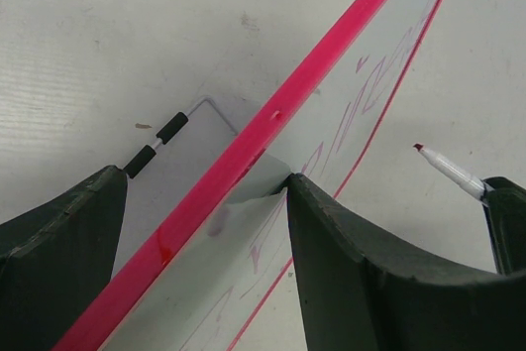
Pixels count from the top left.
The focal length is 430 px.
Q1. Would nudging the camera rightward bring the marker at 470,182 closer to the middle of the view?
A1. yes

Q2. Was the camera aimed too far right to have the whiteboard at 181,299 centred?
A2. yes

